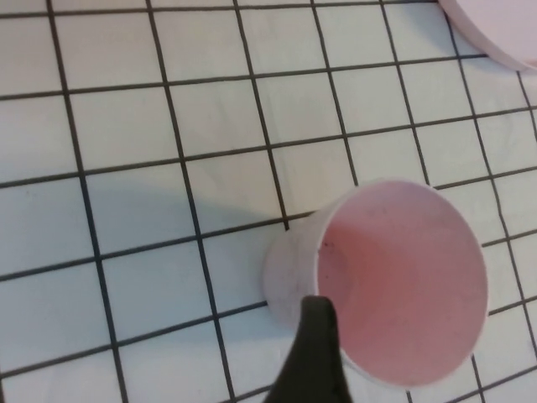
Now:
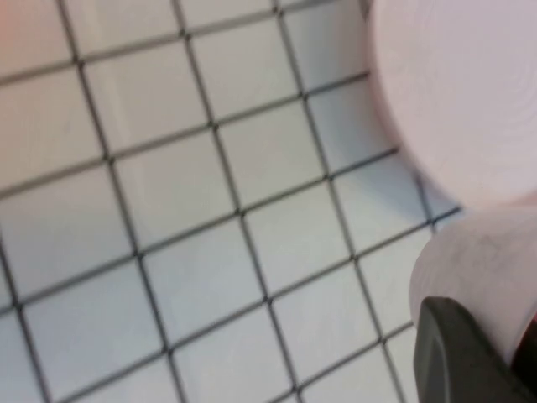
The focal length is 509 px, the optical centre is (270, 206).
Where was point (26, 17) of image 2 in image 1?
out of view
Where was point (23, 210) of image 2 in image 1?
out of view
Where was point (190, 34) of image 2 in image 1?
out of view
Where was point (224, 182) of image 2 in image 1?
out of view
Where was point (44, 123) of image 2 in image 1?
out of view
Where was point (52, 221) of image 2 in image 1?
out of view
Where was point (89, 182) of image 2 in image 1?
out of view
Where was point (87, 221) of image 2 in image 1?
out of view
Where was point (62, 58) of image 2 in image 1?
out of view
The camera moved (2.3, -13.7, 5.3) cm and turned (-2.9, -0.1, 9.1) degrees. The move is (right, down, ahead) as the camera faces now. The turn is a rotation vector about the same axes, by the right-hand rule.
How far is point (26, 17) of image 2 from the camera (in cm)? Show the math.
Match in image 1: out of view, so can't triangulate
Depth by eye ≈ 23.8 cm
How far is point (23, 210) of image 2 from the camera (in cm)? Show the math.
Match in image 1: out of view, so can't triangulate
Depth by eye ≈ 22.8 cm
